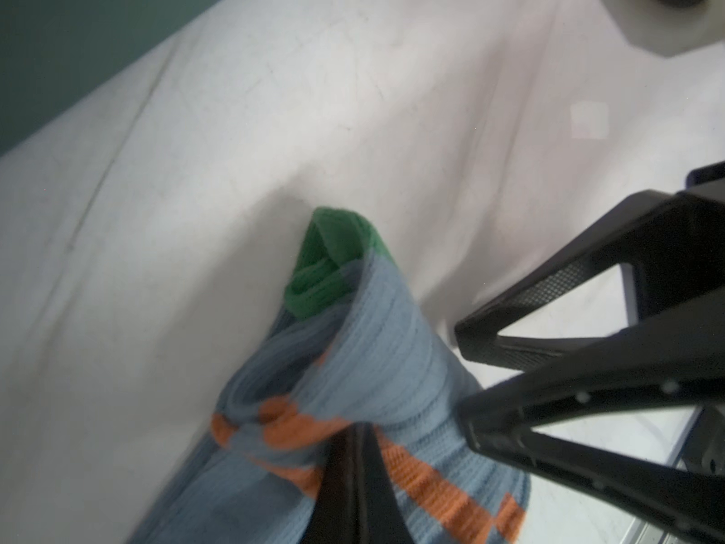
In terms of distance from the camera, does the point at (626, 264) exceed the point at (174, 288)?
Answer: yes
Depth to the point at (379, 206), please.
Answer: ~110 millimeters
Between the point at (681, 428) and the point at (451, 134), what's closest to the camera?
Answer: the point at (451, 134)
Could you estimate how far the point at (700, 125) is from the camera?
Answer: ~207 millimeters
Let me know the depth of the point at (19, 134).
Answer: ~69 millimeters
